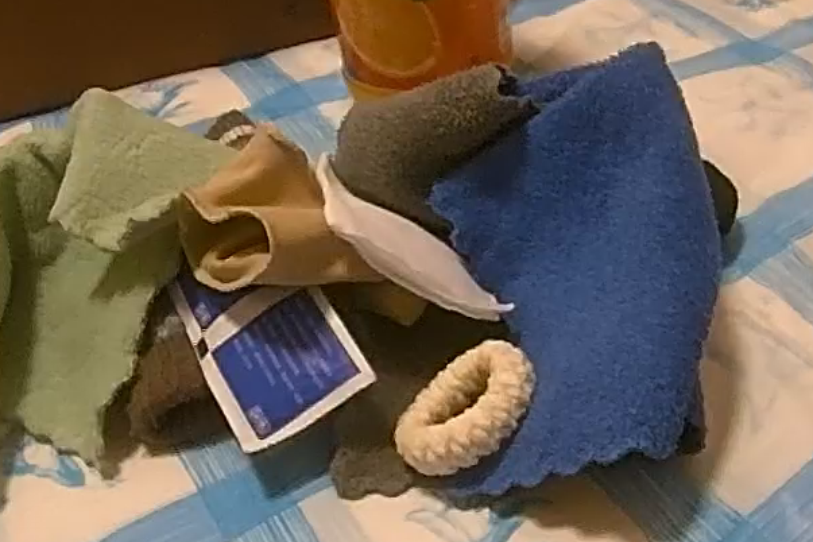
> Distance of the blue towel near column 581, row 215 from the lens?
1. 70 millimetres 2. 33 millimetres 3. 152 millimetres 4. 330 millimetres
4
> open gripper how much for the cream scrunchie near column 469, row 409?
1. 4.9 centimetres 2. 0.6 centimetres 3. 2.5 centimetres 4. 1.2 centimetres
1
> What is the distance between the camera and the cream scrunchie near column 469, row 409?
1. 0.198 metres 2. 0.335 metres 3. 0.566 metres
2
